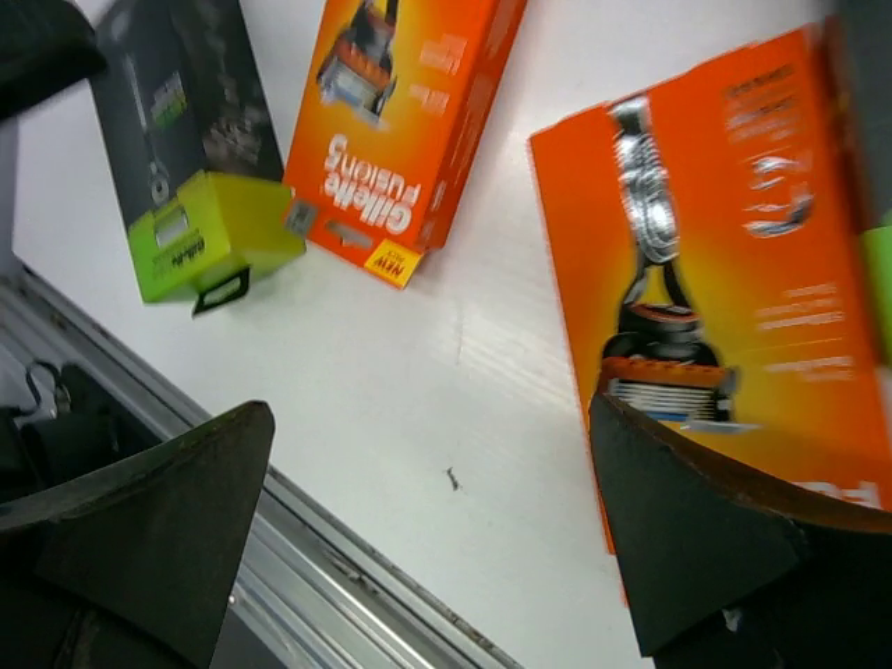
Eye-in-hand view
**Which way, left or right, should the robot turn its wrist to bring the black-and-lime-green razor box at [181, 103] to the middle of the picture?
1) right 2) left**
2)

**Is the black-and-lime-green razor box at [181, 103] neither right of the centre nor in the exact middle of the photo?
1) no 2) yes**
2)

